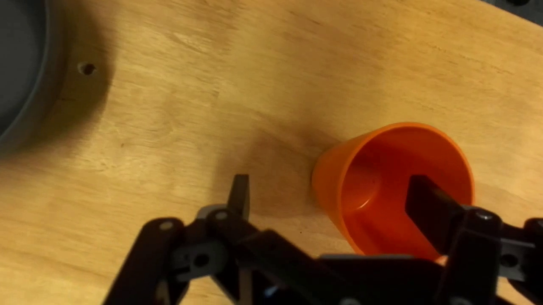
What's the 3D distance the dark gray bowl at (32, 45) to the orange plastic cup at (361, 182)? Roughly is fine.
It's about 10 in.

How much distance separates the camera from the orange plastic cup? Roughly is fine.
It's about 10 in away.

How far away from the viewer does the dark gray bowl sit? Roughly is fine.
Looks like 8 in.

